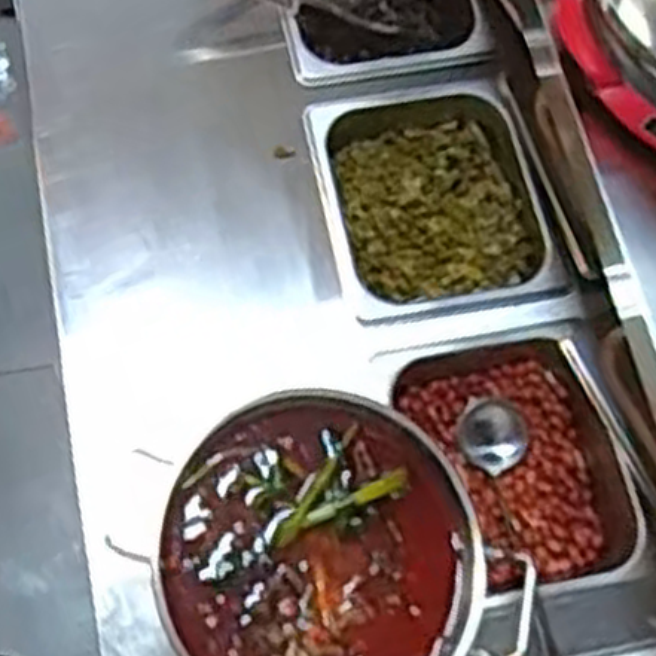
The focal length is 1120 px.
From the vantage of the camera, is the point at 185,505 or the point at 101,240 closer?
the point at 185,505

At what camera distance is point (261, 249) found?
2.544 feet

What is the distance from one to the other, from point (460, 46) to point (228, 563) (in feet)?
1.38

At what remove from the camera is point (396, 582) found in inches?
26.79

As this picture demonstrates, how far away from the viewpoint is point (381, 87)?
0.83 metres

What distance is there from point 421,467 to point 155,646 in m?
0.19

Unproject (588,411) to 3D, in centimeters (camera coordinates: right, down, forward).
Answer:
(17.6, 5.4, 80.6)

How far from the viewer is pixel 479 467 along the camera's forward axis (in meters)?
0.80

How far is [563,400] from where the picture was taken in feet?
2.65

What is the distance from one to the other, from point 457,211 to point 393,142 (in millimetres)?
72

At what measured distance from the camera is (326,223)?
78.9 centimetres

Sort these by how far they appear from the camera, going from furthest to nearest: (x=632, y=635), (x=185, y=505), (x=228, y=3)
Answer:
1. (x=228, y=3)
2. (x=632, y=635)
3. (x=185, y=505)

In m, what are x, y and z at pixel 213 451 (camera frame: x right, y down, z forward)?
(-0.068, 0.071, 0.670)

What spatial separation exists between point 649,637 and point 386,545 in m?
0.18

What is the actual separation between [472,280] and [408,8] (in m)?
0.25

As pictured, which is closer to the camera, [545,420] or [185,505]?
[185,505]

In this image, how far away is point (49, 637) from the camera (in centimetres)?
139.5

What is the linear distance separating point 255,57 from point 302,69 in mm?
68

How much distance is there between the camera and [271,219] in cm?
78.2

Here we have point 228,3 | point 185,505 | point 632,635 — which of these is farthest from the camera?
point 228,3

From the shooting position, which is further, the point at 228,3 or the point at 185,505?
the point at 228,3

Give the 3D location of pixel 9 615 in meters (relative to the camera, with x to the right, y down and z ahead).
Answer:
(-0.389, 0.346, 1.395)

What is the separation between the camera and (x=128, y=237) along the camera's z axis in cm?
76.5
